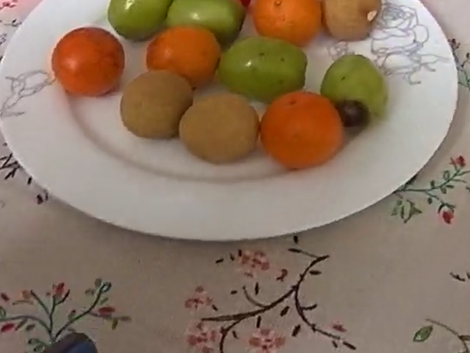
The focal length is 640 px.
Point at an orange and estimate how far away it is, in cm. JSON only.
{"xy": [300, 128], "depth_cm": 23.1}
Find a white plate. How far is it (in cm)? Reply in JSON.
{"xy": [72, 144], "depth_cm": 24.2}
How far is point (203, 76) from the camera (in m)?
0.26
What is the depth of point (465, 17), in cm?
32.9
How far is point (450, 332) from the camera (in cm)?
20.9
